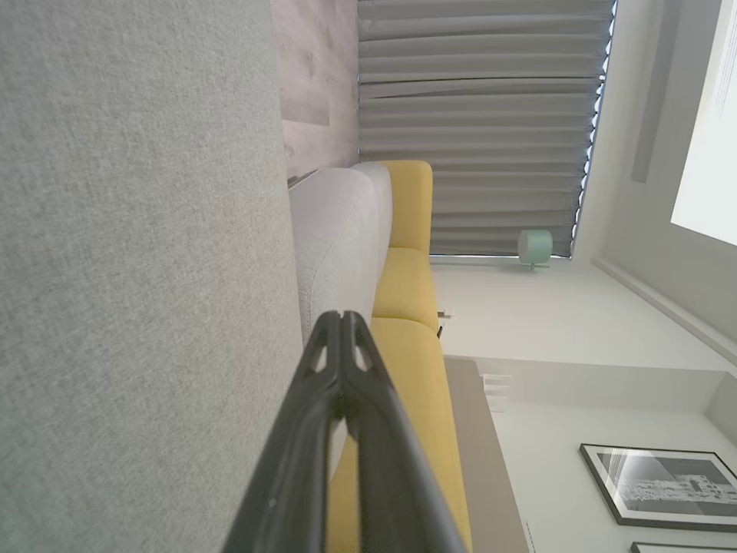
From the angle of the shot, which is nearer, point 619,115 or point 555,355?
point 555,355

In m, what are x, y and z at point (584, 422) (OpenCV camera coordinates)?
(1.100, 0.749, 1.944)

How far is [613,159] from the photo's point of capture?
132.28 inches

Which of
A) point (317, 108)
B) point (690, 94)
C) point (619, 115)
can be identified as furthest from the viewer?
point (619, 115)

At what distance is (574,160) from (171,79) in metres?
3.875

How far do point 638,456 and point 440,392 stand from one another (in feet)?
3.715

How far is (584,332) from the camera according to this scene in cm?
231.0

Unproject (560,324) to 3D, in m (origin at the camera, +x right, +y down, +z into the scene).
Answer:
(1.185, 0.301, 2.404)

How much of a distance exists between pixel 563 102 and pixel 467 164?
897 millimetres

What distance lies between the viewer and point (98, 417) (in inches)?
4.81

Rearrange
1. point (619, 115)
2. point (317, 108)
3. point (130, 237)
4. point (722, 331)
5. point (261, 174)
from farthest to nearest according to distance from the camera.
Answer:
point (619, 115) → point (722, 331) → point (317, 108) → point (261, 174) → point (130, 237)

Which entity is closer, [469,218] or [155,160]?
[155,160]

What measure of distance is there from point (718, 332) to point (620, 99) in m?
2.014

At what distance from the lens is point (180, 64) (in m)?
0.173

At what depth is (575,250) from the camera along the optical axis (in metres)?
3.640

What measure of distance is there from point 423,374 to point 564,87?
119.88 inches

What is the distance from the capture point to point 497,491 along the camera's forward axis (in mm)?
1244

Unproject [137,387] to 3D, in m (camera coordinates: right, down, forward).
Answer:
(-0.093, 0.045, 0.141)

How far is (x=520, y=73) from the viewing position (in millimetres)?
3234

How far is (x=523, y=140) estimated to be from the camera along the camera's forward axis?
339.9 cm

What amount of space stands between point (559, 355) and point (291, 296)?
2.036m

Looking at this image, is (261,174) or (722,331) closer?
(261,174)

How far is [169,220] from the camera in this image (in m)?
0.163
